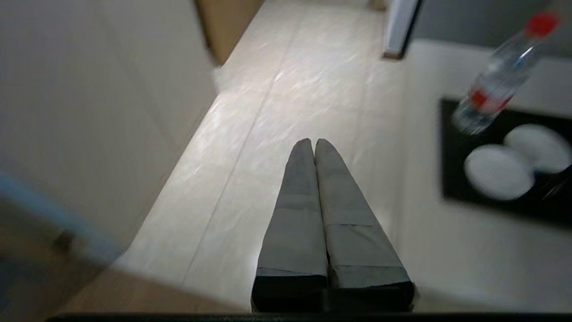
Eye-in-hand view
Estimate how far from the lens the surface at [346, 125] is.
about 1.78 meters
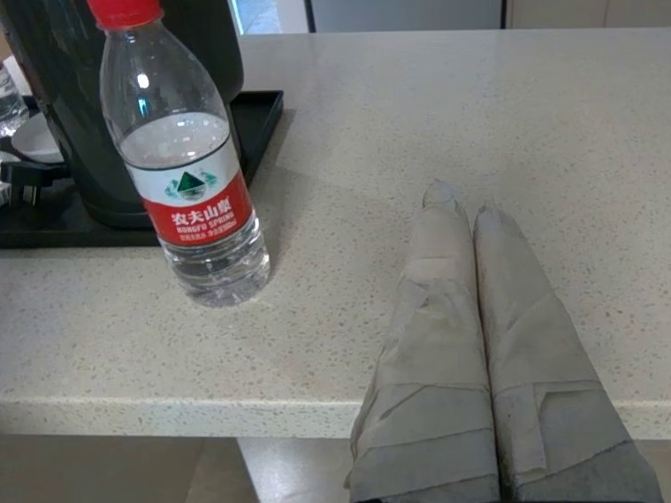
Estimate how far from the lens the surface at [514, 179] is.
about 0.47 meters
